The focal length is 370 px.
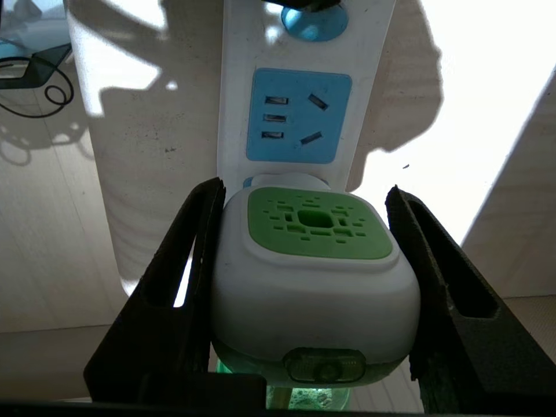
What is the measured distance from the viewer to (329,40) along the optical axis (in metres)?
0.136

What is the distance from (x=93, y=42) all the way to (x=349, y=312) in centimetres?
13.1

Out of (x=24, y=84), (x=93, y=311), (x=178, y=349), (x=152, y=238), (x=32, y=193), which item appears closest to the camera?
(x=178, y=349)

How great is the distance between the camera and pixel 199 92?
0.151 m

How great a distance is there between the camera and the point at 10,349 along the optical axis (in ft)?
4.601

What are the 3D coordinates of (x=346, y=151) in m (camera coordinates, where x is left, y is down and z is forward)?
(-0.029, -0.024, 0.156)

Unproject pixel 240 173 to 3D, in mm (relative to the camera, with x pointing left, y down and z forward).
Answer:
(15, -15, 154)

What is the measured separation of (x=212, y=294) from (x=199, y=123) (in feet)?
0.323

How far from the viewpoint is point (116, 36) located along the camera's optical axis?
13.5cm

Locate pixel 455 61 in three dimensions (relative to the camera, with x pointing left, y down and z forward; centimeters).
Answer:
(-7.5, -6.2, 15.7)

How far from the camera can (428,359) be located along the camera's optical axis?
7.7cm

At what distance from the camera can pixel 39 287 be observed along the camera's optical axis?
1.267 m

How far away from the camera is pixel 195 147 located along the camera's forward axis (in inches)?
6.47

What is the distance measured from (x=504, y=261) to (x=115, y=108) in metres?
0.247

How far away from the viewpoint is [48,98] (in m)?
0.874

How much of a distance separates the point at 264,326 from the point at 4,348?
1779mm

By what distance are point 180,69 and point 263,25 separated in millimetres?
37

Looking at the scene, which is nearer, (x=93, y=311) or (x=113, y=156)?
(x=113, y=156)

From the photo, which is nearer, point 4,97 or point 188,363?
point 188,363

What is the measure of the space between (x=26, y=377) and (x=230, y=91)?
5.380 feet

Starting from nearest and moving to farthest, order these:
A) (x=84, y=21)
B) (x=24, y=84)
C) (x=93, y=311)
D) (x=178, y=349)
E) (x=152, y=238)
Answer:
1. (x=178, y=349)
2. (x=84, y=21)
3. (x=152, y=238)
4. (x=24, y=84)
5. (x=93, y=311)

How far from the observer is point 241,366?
78 millimetres

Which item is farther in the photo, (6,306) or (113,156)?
(6,306)
